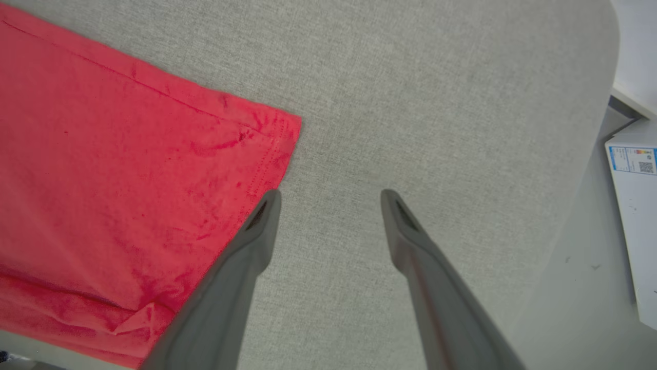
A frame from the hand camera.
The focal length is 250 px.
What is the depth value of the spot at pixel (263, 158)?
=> 0.174 meters.
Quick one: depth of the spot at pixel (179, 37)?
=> 0.159 meters.
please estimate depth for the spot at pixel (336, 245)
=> 0.195 meters.
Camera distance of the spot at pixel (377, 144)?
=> 0.188 meters.
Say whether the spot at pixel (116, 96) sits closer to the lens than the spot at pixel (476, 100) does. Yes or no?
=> Yes.
